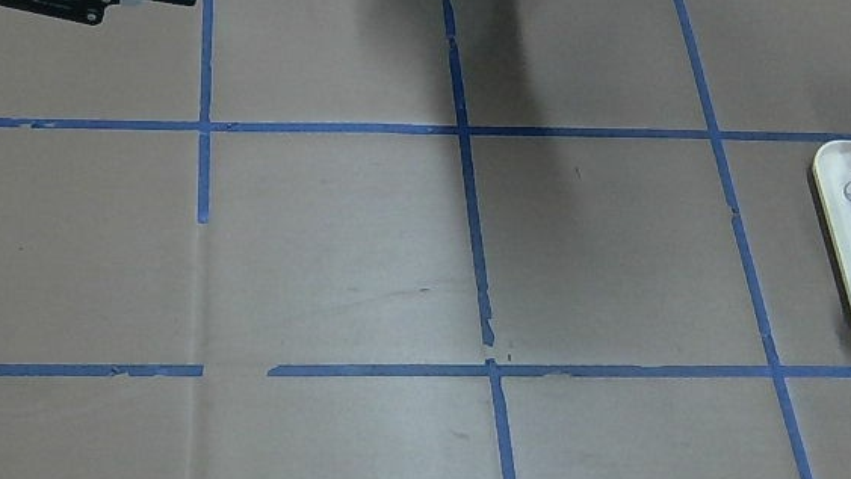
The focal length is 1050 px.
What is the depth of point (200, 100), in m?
0.983
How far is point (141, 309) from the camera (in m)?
0.873
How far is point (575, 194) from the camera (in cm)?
95.0
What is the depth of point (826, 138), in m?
0.987
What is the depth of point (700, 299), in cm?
90.2
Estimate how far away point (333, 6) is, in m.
1.041
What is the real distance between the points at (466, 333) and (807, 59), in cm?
47.3
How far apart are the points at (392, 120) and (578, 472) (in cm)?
35.5
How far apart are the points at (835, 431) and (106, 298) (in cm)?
60.3
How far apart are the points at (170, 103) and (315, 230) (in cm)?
19.0
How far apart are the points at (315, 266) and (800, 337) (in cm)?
41.6
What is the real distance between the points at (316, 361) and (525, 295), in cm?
19.1
